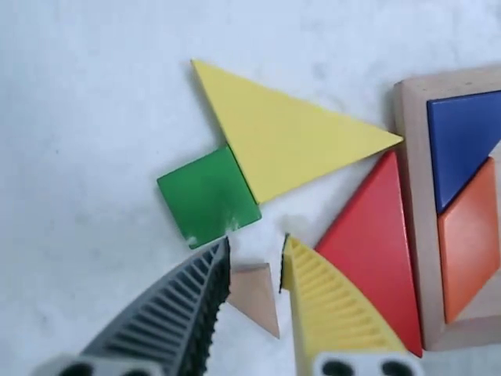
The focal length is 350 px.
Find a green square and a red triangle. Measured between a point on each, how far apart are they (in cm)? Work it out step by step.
Green square: pixel (207, 196), depth ≈ 15.7 cm
Red triangle: pixel (376, 243), depth ≈ 15.6 cm
Gap across the image ≈ 7.7 cm
Depth gap = 15.7 - 15.6 = 0.1 cm
Distance = sqrt(gap across the image^2 + depth gap^2) = sqrt(7.7^2 + 0.1^2) = 7.7 cm
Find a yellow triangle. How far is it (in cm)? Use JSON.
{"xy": [290, 138], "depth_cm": 15.5}
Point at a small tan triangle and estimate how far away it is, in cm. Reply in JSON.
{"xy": [254, 298], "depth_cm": 16.6}
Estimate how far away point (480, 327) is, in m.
0.17
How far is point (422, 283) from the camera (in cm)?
16.1
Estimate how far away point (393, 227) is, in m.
0.16
